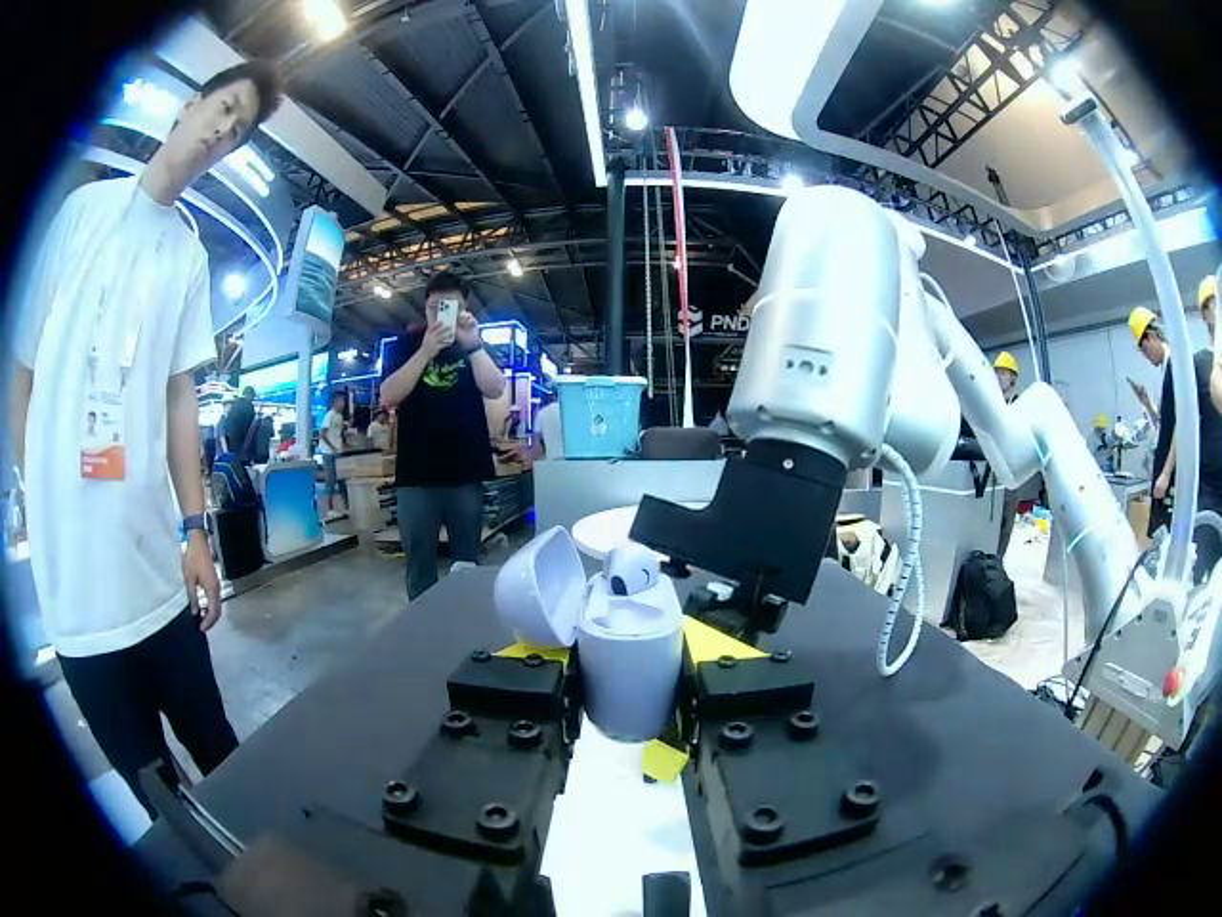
the earbud near (631, 564) depth value = 10 cm.
